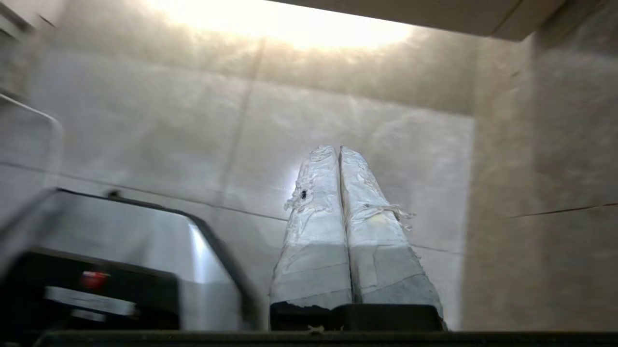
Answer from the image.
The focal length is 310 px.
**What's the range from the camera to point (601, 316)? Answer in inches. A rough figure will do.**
14 in.

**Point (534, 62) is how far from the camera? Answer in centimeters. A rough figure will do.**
54 cm.

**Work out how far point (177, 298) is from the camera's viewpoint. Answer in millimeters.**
435 mm.

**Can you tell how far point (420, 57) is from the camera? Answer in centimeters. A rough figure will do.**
74 cm.

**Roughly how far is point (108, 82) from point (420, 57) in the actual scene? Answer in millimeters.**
741 mm.

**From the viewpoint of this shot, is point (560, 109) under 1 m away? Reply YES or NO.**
YES.

